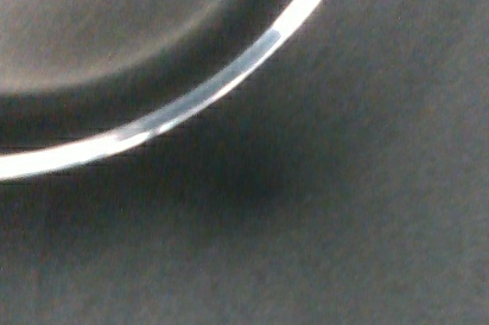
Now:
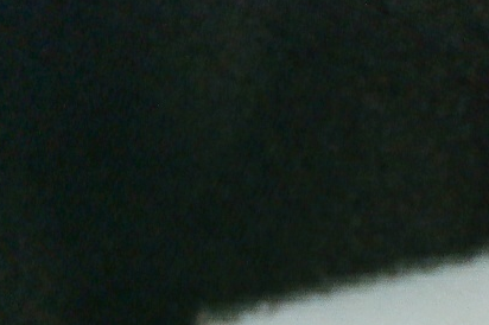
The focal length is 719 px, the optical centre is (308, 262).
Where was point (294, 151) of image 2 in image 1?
out of view
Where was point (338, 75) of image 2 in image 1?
out of view
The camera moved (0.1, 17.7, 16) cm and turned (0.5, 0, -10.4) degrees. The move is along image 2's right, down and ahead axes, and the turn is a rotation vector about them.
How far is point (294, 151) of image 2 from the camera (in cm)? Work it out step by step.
Same point in image 1: out of view, so can't triangulate
Estimated depth ≈ 5.7 cm
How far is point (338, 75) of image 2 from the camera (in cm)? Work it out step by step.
Same point in image 1: out of view, so can't triangulate
Estimated depth ≈ 5.7 cm
